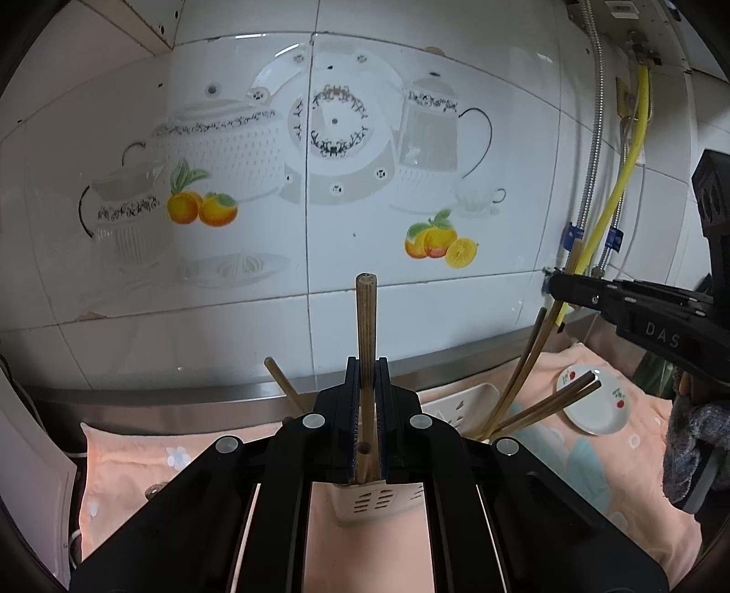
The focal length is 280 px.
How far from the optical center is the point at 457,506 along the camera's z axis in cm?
4.7

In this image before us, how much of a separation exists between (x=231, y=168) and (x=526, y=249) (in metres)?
0.373

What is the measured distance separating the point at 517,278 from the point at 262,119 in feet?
1.232

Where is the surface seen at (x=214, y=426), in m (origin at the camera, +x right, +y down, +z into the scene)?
(-0.188, 0.161, 0.280)

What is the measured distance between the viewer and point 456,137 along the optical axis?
24.3 centimetres

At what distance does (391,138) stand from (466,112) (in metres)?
0.093

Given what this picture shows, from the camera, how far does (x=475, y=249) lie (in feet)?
1.044

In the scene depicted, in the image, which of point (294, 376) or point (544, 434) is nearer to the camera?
point (294, 376)

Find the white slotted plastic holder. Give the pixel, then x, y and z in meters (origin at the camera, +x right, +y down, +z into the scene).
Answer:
(379,502), at (0.011, 0.203, 0.220)

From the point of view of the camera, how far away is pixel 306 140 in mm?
206

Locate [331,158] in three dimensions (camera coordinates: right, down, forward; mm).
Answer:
(-31, -116, 220)

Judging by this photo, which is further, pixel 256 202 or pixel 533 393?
pixel 533 393

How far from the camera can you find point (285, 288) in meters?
0.264

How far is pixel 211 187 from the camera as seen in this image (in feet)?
0.644

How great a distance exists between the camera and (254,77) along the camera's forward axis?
163 mm

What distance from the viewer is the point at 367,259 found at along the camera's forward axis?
0.279 m

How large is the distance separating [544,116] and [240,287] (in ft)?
1.371

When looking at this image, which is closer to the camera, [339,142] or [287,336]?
[339,142]
